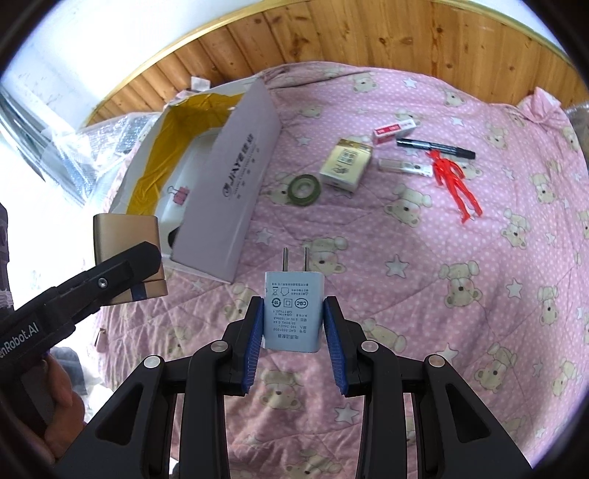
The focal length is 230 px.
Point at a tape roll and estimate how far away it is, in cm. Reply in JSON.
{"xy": [303, 192], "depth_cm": 32.5}
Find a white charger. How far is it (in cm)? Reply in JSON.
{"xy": [293, 301], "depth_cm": 11.3}
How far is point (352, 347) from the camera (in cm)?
7.8
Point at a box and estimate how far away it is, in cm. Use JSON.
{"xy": [385, 133], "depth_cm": 28.0}
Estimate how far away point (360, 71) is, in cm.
33.6
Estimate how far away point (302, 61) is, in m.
0.375
